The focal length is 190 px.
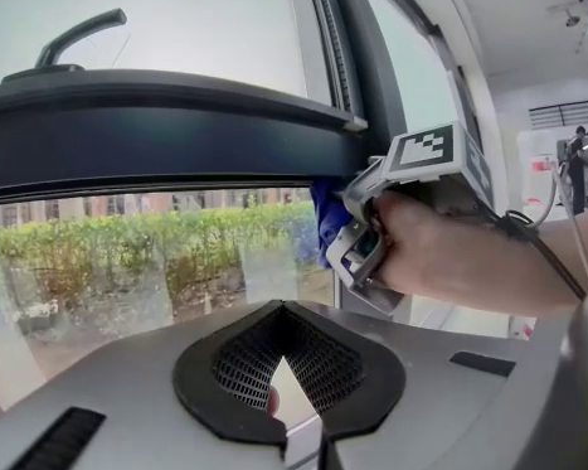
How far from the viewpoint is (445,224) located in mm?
126

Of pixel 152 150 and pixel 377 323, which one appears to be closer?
pixel 377 323

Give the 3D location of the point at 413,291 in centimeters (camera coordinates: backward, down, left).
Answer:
(-15.0, 5.1, -10.2)

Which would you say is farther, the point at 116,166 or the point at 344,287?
the point at 344,287

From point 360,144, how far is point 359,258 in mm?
200

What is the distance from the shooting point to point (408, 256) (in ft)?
0.47

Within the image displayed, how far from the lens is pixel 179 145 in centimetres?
14.0

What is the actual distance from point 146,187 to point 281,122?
18.4 centimetres

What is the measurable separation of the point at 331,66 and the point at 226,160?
9.77 inches

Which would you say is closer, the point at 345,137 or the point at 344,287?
the point at 345,137

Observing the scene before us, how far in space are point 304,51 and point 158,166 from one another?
1.072 feet

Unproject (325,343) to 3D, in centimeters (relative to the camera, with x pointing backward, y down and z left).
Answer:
(-7.8, 4.7, -1.4)

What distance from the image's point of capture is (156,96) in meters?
0.12

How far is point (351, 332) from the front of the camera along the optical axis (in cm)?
7.8

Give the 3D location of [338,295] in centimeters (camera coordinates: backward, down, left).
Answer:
(-39.2, 12.7, -9.2)

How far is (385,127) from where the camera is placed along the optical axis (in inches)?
9.55

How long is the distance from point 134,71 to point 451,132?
0.870ft

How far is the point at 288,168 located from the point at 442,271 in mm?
179

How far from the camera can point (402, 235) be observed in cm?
15.0

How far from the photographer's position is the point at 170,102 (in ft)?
0.41

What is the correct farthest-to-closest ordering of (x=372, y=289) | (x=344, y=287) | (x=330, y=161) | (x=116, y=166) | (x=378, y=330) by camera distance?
(x=344, y=287) → (x=330, y=161) → (x=372, y=289) → (x=116, y=166) → (x=378, y=330)

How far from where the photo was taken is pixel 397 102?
253mm

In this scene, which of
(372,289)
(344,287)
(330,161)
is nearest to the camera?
(372,289)
